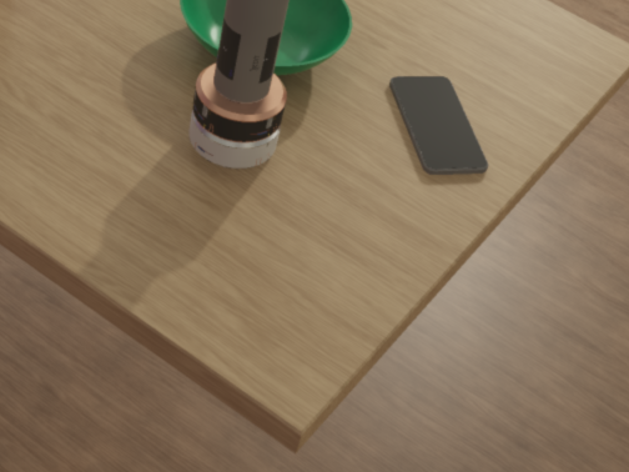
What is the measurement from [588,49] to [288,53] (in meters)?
0.353

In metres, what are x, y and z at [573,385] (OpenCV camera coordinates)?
(0.389, 0.224, 1.910)

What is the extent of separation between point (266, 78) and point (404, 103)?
0.684 feet

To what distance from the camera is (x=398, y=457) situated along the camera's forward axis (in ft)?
5.772

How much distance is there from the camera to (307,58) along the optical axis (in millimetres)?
1306

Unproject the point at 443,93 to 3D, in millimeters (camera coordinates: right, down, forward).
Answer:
(134, -148, 1308)

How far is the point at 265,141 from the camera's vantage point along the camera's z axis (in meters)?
1.170

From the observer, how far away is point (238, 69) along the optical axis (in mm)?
1110

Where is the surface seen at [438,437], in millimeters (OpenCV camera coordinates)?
(176, 286, 1796)

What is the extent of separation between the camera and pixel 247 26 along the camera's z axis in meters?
1.076

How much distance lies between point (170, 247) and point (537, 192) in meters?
1.207

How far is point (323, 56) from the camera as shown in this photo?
125.0 cm

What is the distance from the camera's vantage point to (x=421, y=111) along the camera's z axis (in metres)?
1.281

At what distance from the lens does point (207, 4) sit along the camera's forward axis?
1.320 metres

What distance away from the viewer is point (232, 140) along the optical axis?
115.1 cm
